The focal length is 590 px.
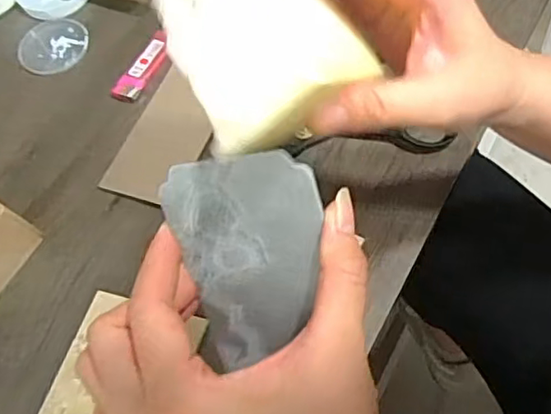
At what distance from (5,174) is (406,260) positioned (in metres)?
0.34

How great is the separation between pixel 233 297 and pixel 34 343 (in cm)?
26.1

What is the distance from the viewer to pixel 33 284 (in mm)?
490

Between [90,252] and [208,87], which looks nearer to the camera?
[208,87]

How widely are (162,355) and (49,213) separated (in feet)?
1.09

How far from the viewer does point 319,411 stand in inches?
8.40

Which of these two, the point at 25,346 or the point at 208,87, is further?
the point at 25,346

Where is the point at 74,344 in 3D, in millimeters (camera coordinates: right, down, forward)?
(-141, 99, 456)

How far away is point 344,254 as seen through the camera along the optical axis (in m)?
0.23

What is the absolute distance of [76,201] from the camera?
0.51m

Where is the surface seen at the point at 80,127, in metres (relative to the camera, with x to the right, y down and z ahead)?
(-0.167, -0.071, 0.548)

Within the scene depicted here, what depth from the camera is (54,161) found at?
0.54 m

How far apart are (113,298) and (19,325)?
7.3cm

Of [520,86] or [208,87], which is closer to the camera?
[208,87]

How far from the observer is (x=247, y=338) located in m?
0.27

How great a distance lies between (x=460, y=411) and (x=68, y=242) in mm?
789

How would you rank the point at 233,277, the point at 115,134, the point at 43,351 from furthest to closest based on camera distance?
the point at 115,134, the point at 43,351, the point at 233,277

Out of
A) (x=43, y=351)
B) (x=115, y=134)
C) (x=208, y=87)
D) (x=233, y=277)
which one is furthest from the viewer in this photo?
(x=115, y=134)

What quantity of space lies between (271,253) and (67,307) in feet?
0.92

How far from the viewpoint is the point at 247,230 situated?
0.24 m

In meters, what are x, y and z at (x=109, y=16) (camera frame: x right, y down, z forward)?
(-0.156, -0.185, 0.597)

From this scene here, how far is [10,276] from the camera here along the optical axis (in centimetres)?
47.7

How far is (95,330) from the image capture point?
24.2 centimetres
